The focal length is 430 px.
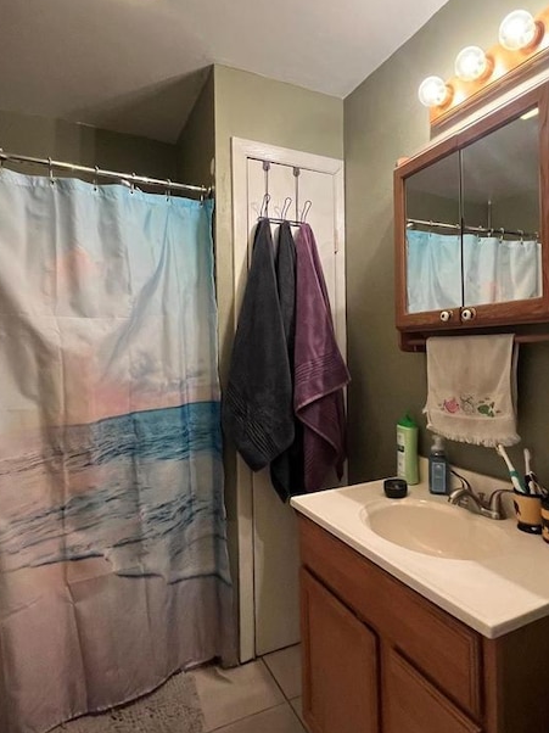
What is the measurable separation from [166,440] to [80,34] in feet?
4.97

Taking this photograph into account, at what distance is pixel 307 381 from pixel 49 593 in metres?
1.16

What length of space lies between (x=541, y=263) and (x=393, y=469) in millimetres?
962

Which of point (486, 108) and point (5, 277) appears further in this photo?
point (5, 277)

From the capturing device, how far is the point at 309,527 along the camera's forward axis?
1317mm

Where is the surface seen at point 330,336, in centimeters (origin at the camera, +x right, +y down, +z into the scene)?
(24, -12, 173)

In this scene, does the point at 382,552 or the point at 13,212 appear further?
the point at 13,212

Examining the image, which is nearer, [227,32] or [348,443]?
[227,32]

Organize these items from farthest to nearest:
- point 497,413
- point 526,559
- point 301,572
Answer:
point 301,572 > point 497,413 > point 526,559

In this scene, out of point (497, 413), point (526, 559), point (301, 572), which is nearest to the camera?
point (526, 559)

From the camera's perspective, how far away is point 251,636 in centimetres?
182

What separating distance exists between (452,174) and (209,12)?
994mm

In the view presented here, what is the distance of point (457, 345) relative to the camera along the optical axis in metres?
1.26

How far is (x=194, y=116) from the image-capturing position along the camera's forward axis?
80.7 inches

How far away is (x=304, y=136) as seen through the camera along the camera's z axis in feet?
6.03

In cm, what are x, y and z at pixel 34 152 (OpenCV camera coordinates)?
(-113, -102, 214)

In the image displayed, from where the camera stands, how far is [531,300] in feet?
3.27

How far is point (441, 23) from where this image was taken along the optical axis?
4.44 feet

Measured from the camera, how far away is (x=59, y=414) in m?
1.57

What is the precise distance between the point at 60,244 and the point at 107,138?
1.06 meters

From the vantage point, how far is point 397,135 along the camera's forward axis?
1571mm

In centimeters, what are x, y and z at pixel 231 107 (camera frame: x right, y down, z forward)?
(-16, -105, 173)

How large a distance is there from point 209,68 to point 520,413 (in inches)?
68.5
